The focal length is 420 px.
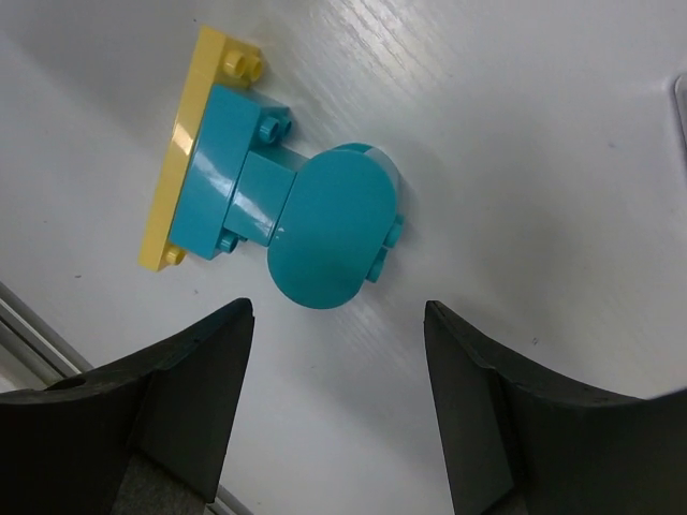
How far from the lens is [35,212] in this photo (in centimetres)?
21.0

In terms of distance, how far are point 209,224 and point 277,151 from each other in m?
0.038

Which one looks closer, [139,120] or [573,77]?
[573,77]

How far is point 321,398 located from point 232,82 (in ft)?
0.503

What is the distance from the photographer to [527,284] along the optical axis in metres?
0.179

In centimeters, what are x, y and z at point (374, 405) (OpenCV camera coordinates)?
(1.1, 7.6, 21.2)

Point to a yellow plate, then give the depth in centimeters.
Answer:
(188,150), 15.3 centimeters

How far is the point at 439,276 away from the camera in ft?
0.605

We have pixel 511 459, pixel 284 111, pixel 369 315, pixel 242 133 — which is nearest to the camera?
pixel 511 459

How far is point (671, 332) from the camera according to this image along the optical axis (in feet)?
0.574

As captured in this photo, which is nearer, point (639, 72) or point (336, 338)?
point (639, 72)

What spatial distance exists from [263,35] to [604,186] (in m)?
0.146

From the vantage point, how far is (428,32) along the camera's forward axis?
155 mm

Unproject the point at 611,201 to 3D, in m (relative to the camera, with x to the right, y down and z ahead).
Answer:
(0.101, -0.021, 0.163)

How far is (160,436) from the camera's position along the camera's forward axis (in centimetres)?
8.1

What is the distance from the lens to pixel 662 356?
179 millimetres

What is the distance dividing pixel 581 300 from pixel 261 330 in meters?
0.147

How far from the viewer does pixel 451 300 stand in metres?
0.187
